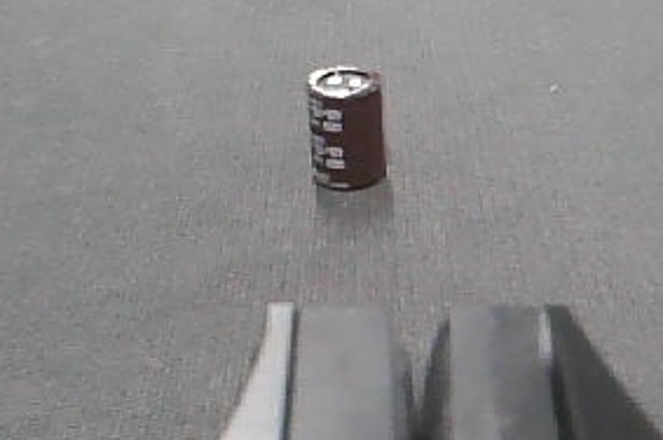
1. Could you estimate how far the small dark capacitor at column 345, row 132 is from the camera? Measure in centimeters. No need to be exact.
Approximately 44 centimeters.
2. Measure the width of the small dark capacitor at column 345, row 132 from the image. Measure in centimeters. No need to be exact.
Approximately 3 centimeters.
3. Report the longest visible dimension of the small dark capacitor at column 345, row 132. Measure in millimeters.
49 millimeters.
